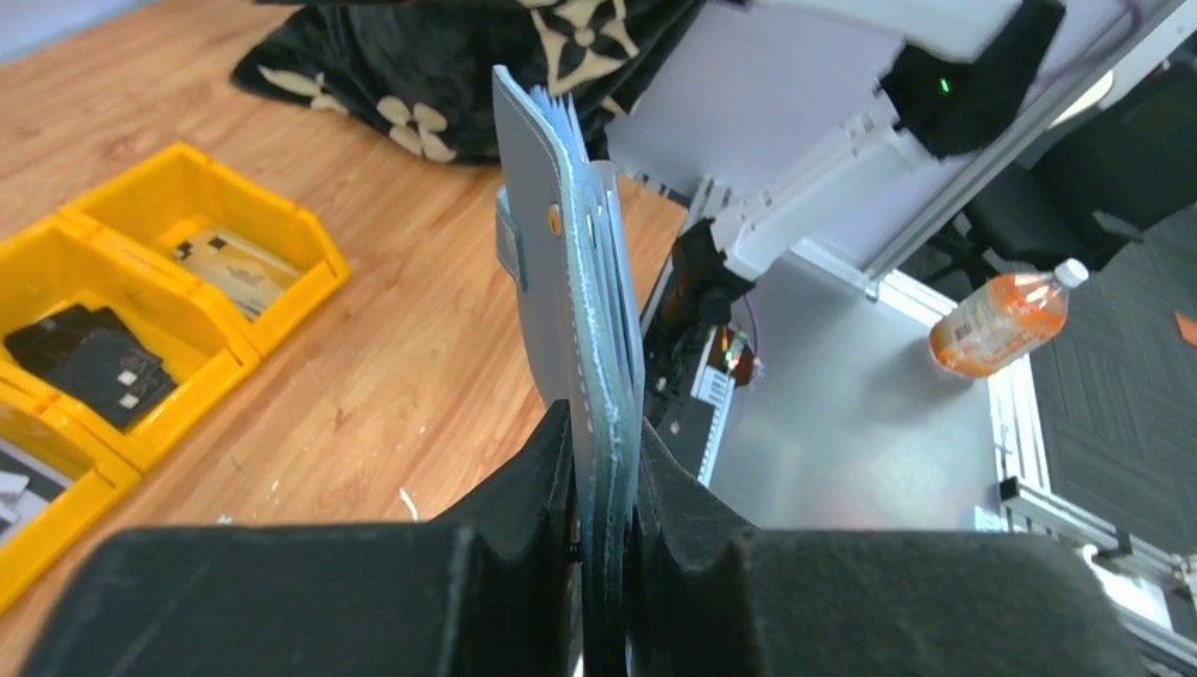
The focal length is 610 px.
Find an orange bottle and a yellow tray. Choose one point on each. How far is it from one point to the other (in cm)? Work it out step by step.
Orange bottle: pixel (1008, 318), depth ≈ 77.0 cm
Yellow tray: pixel (181, 193), depth ≈ 56.3 cm
Gap across the image ≈ 91.5 cm
Depth gap = 77.0 − 56.3 = 20.7 cm
Straight-line distance = √(gap across the image² + depth gap²) = √(91.5² + 20.7²) = 93.8 cm
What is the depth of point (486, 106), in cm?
68.4
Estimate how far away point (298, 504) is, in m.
0.484
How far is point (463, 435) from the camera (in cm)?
56.5
